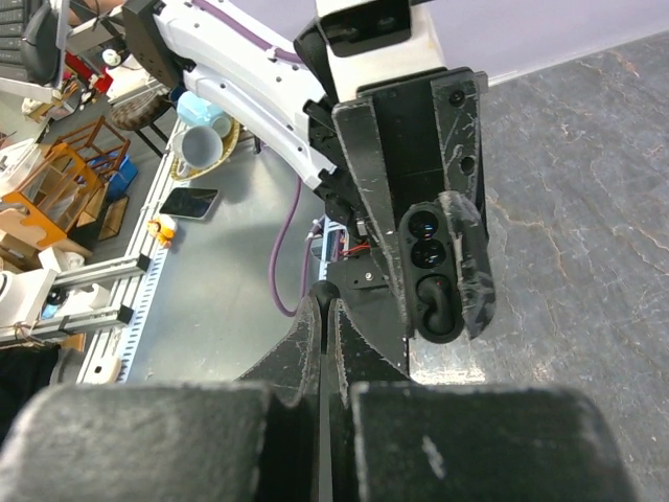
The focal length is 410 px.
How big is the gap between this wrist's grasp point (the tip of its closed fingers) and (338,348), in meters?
0.051

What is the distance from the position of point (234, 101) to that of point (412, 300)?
0.353 meters

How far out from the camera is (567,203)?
49.8 cm

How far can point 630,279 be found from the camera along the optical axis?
425mm

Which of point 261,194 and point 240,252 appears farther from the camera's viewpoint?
point 261,194

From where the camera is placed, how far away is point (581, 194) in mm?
496

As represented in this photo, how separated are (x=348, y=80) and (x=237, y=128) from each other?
671mm

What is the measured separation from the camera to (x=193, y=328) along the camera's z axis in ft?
2.153

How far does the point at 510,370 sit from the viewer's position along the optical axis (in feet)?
1.415

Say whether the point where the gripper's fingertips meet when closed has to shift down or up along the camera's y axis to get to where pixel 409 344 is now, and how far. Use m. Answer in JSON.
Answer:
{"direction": "down", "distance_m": 0.091}

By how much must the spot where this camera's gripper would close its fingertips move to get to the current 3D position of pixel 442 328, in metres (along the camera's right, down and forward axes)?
(0.052, 0.014, 0.037)

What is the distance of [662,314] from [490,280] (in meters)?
0.346

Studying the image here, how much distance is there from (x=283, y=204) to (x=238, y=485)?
0.696 meters

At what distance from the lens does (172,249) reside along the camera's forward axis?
0.786m

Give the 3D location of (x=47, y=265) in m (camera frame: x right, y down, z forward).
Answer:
(-1.507, 0.070, 2.139)

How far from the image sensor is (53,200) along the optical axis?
231.3 cm

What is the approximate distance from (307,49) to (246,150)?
602 millimetres

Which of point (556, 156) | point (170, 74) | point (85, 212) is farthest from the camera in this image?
point (85, 212)

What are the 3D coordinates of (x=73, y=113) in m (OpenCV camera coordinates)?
(-2.468, -1.319, 3.855)

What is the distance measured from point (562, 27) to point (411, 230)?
64.0cm

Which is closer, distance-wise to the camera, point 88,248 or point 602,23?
point 602,23

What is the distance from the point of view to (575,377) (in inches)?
15.85

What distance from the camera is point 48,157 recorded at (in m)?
2.315

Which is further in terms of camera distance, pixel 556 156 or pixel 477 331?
pixel 556 156

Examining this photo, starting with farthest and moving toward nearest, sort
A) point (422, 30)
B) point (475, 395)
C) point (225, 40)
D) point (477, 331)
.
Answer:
1. point (225, 40)
2. point (422, 30)
3. point (477, 331)
4. point (475, 395)

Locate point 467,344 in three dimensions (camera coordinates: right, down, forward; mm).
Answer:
(154, 106, 464)

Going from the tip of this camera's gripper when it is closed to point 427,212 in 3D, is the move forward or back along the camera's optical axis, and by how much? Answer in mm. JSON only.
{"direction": "forward", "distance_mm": 53}
